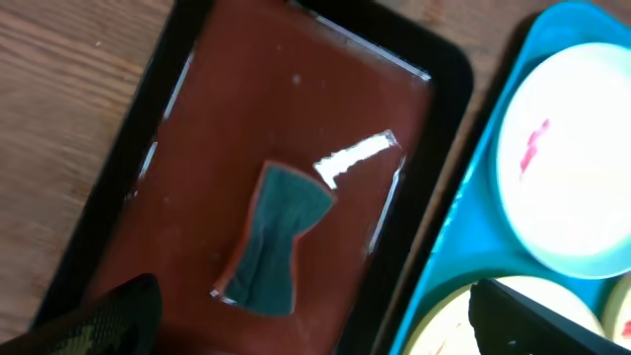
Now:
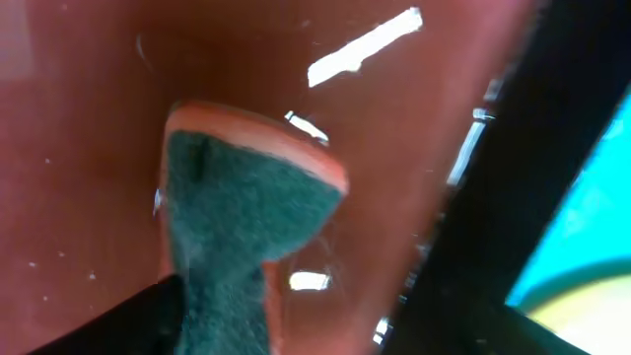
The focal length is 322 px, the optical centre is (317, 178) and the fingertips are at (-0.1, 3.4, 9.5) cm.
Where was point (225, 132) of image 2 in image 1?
[289, 170]
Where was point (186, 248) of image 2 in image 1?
[262, 222]
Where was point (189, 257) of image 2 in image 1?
[263, 226]
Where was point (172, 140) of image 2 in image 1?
[268, 167]
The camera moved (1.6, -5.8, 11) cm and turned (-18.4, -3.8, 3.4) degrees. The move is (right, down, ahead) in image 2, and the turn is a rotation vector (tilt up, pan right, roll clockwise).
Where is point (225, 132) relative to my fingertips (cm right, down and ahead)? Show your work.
Match in image 1: (289, 170)
Lens distortion: small
With the camera's turn undone = (289, 170) rotated by (18.4, 3.8, -3.4) degrees = (306, 63)
Disparity in x = 306 - 225 = 81 px
Pixels from centre = 306 - 317 = -11 px
Depth = (focal length · move right - pixels from centre · move ahead) / disparity = (322 · 1.6 - (-11) · 11) / 81 = (515.2 - (-121)) / 81 = 636.2 / 81 = 7.9 cm
Right of the camera = (x - centre x) · depth / focal length = (225 - 317) · 7.9 / 322 = -2.3 cm
Down from the camera = (y - centre y) · depth / focal length = (132 - 178) · 7.9 / 322 = -1.1 cm
Offset = (right, down, depth) - fingertips = (-2.3, -1.1, 7.9) - (-0.1, 3.4, 9.5) = (-2.2, -4.5, -1.6) cm
If I closed now, would that point be between the fingertips? no
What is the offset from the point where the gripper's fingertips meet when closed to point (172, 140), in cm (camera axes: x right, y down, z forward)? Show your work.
Match in image 1: (268, 167)
Lens distortion: small
With the camera's turn undone = (268, 167) rotated by (18.4, 3.8, -3.4) degrees = (284, 62)
Disparity in x = 284 - 172 = 112 px
Pixels from centre = 284 - 317 = -33 px
Depth = (focal length · move right - pixels from centre · move ahead) / disparity = (322 · 1.6 - (-33) · 11) / 112 = (515.2 - (-363)) / 112 = 878.2 / 112 = 7.8 cm
Right of the camera = (x - centre x) · depth / focal length = (172 - 317) · 7.8 / 322 = -3.5 cm
Down from the camera = (y - centre y) · depth / focal length = (140 - 178) · 7.8 / 322 = -0.9 cm
Offset = (right, down, depth) - fingertips = (-3.5, -0.9, 7.8) - (-0.1, 3.4, 9.5) = (-3.4, -4.3, -1.7) cm
If I closed now, would that point be between the fingertips? no
